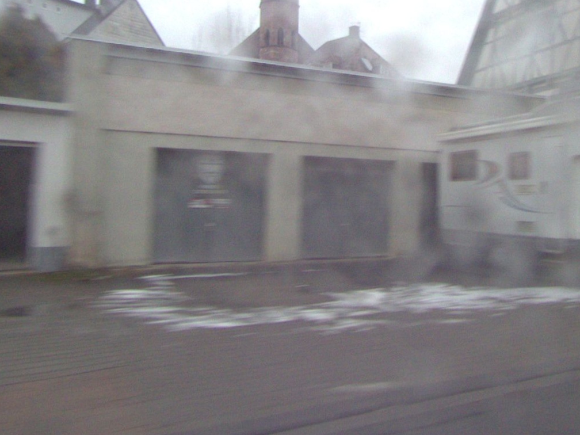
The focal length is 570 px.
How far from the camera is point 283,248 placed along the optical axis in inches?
469

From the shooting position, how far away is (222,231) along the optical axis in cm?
1165

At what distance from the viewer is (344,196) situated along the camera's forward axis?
12.7 meters

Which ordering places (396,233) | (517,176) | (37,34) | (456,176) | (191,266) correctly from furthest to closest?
(37,34) > (396,233) > (456,176) > (191,266) > (517,176)

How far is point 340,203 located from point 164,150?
401 cm

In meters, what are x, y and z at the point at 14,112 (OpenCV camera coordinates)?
(-4.48, -1.66, 9.54)

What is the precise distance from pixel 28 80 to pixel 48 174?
701 centimetres

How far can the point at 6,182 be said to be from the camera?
15.2 meters

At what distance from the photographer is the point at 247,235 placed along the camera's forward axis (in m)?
11.9

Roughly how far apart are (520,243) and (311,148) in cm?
463

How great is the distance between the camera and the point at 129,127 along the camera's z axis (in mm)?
10674

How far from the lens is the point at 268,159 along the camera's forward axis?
38.6 feet

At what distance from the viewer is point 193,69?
11.0m

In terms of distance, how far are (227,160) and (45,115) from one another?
3427 mm

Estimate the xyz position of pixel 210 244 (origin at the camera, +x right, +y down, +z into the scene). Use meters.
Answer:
(-1.57, 0.50, 11.62)

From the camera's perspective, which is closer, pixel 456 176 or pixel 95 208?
pixel 95 208

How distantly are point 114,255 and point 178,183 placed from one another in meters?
1.76

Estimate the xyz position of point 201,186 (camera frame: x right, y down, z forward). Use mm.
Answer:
(-1742, -614, 11463)

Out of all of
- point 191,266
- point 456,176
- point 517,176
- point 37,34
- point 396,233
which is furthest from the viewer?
point 37,34

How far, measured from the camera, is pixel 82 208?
1024 centimetres

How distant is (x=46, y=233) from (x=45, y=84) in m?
7.46

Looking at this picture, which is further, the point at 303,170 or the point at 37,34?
the point at 37,34

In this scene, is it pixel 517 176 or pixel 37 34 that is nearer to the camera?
pixel 517 176
